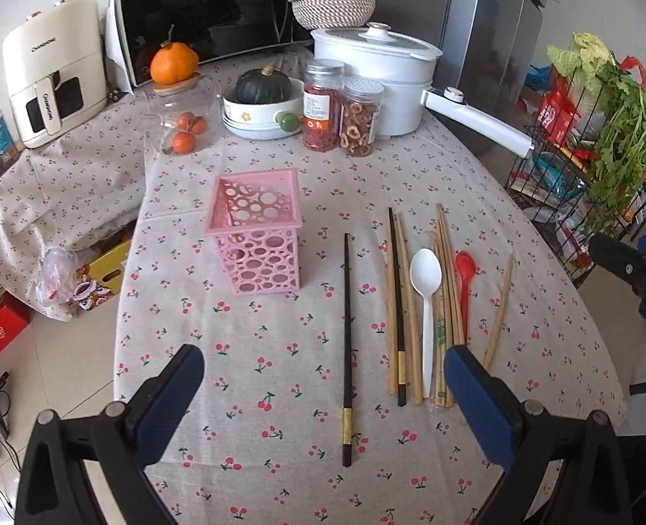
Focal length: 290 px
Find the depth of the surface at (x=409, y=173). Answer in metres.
The surface at (x=409, y=173) sits about 0.418 m away.

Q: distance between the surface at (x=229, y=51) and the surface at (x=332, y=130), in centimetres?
That's roughly 32.7 cm.

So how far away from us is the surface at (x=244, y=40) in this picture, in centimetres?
Depth: 46.0 cm.

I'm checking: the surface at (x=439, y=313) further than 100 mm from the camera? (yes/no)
Yes

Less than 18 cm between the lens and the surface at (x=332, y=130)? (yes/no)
No

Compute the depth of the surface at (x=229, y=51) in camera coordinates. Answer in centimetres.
Around 46.1 cm.

